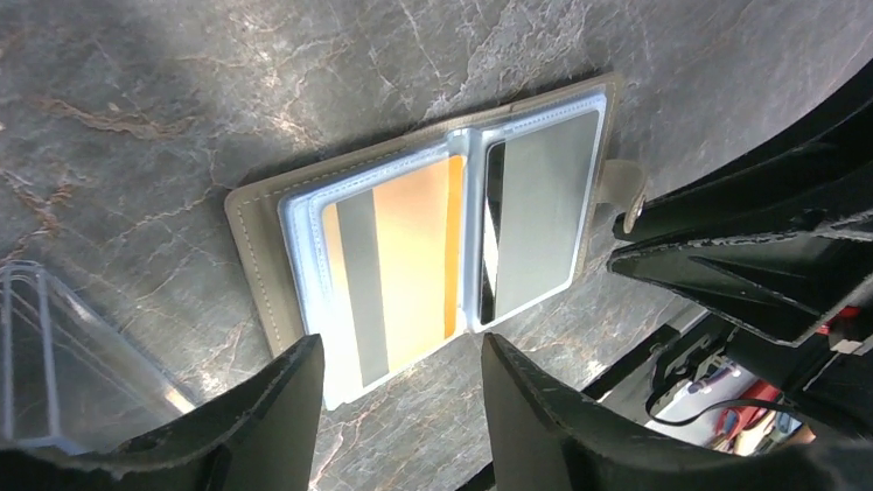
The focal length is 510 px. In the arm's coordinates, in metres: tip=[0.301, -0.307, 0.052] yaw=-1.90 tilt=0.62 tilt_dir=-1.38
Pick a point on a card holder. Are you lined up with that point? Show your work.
Card holder: at (409, 239)
Spot straight below the gripper: (349, 288)
Error right in the image: about 0.025 m
Error up in the image: about 0.012 m
Image right, in the arm's axes = (cos(yaw), sin(yaw)) = (cos(-1.90), sin(-1.90)) = (-0.323, -0.946)
Image up, in the arm's axes = (-sin(yaw), cos(yaw)) = (0.946, -0.323)
Move = error right * image right + error up * image up = 0.025 * (-0.323, -0.946) + 0.012 * (0.946, -0.323) = (0.003, -0.028) m
New position = tip + move = (0.301, -0.307) + (0.003, -0.028) = (0.304, -0.335) m
Length of the move = sqrt(0.003^2 + (-0.028)^2) = 0.028 m
Lined up (within 0.02 m)? 0.028 >= 0.02, so no
